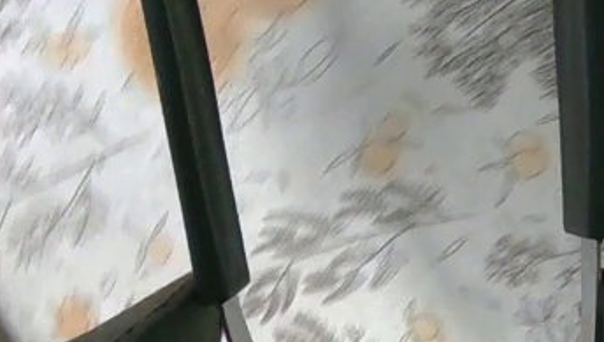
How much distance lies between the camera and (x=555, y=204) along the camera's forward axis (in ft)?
0.752

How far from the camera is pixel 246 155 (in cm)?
26.1

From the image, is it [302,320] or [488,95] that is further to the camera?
[302,320]

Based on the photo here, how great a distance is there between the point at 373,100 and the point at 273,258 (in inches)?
2.60

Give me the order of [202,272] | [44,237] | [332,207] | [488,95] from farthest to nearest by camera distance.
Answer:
[44,237], [332,207], [488,95], [202,272]

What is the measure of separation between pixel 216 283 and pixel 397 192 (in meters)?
0.116

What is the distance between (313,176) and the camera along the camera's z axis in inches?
10.02

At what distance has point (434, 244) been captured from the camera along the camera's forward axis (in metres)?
0.245

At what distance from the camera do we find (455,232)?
0.794 feet

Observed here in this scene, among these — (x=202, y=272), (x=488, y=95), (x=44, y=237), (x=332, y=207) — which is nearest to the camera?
(x=202, y=272)

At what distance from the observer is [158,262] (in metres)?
0.281

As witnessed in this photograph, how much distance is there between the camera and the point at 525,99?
0.226 meters

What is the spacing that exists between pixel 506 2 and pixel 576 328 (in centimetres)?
10.6

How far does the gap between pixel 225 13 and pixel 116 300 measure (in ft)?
0.376

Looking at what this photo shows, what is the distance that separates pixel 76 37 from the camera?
0.895 ft

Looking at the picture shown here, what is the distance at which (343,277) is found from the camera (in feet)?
0.849

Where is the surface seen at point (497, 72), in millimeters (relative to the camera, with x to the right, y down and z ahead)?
(60, -30, 227)

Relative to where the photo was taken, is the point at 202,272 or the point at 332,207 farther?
the point at 332,207

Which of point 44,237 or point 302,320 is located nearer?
point 302,320

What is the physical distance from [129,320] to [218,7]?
0.155 m

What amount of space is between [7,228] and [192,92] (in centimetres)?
19.2

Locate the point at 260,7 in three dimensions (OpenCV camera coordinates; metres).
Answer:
(-0.012, -0.052, 0.249)

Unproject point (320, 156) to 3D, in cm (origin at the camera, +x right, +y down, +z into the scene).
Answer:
(0.7, -0.5, 25.2)
